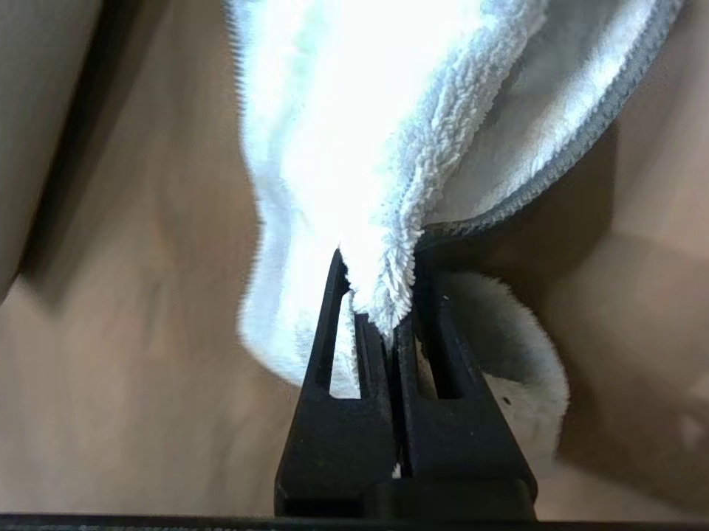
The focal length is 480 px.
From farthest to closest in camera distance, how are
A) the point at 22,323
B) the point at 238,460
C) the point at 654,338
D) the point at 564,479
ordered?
1. the point at 22,323
2. the point at 238,460
3. the point at 564,479
4. the point at 654,338

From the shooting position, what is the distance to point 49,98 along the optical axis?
0.811 ft

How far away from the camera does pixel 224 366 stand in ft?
1.027

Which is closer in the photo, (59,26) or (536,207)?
(536,207)

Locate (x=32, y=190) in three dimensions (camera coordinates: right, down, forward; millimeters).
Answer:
(-214, -50, 306)

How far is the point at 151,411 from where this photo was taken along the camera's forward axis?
0.386m

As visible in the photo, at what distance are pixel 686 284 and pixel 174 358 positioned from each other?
0.309 meters

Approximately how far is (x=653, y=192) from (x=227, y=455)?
323 millimetres

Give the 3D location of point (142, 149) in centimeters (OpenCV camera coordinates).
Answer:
(-12.8, -7.0, 28.2)

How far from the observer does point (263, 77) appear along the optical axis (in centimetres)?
18.3

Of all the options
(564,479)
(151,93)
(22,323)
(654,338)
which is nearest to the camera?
(654,338)

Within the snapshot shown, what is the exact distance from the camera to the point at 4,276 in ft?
1.184

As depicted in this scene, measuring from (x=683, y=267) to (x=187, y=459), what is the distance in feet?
1.209

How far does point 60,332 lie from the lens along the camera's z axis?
0.436 m

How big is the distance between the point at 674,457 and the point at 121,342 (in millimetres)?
366

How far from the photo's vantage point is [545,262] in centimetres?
17.6

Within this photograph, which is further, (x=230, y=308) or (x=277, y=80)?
(x=230, y=308)

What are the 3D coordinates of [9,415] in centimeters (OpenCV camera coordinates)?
(-45.5, 19.8, 60.5)

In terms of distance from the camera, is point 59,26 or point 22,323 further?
point 22,323

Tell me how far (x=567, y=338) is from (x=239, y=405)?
0.222 meters

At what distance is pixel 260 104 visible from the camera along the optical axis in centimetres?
18.5

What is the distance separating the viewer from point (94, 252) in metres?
0.354

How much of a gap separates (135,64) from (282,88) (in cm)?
13.9
